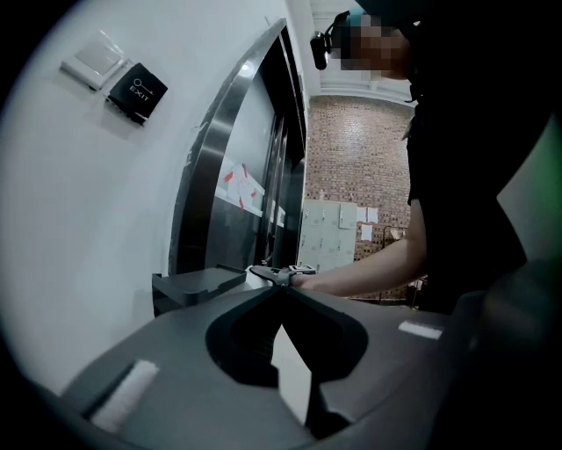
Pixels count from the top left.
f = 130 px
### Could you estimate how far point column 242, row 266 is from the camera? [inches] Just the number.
34.3

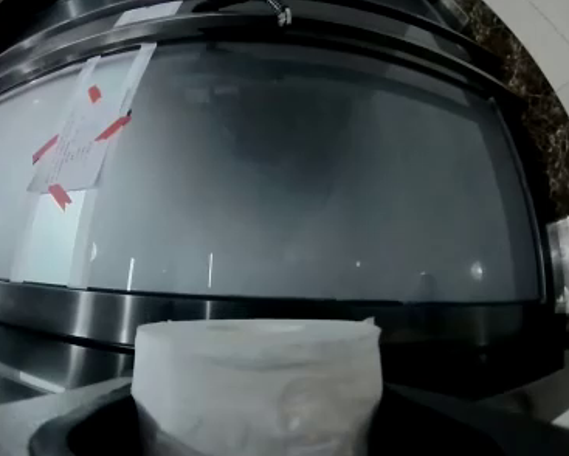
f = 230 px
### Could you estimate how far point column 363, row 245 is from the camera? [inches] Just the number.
17.6

